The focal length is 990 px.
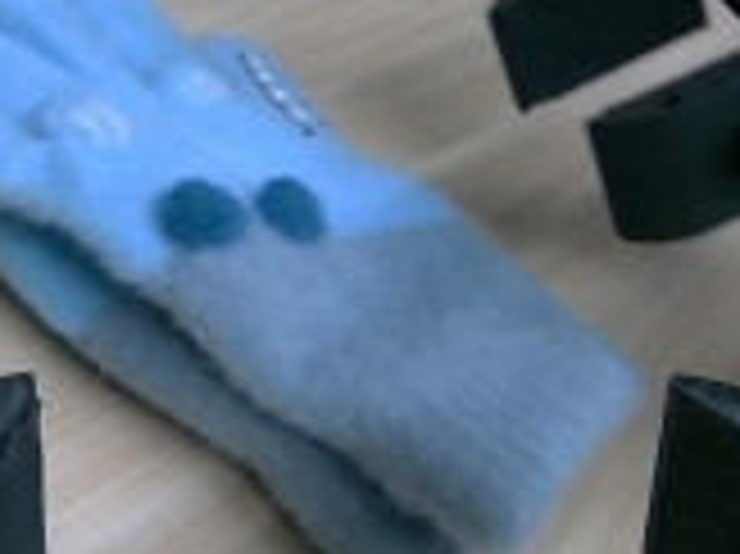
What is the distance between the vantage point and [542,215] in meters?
0.251

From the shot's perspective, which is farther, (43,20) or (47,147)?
(43,20)

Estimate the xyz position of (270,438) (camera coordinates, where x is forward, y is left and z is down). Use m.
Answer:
(0.138, 0.014, 0.023)

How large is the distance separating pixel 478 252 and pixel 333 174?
0.091 ft

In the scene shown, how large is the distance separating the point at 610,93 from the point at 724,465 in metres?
0.240

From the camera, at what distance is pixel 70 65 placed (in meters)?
0.162

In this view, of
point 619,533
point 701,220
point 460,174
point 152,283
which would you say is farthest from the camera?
point 460,174

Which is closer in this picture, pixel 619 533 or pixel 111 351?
pixel 111 351

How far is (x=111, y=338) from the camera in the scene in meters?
0.138

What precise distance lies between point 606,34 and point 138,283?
4.37 inches

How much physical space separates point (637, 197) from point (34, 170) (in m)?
0.089

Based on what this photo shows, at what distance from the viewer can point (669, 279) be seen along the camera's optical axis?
0.881 ft

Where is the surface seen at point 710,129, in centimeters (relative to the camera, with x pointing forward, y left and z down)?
(14.9, -4.8, -2.0)

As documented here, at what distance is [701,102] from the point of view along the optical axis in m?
0.147

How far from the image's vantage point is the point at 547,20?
0.196m

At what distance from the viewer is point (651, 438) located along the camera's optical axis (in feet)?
0.721

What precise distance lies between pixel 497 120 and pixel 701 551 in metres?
0.184

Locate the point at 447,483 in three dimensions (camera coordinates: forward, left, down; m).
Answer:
(0.134, -0.010, 0.028)

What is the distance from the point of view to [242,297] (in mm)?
138

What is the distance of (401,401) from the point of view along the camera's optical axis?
13.9cm

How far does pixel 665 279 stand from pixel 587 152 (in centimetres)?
4.2

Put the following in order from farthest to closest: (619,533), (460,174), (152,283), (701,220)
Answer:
(460,174)
(619,533)
(701,220)
(152,283)

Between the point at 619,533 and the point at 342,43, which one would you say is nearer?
the point at 619,533
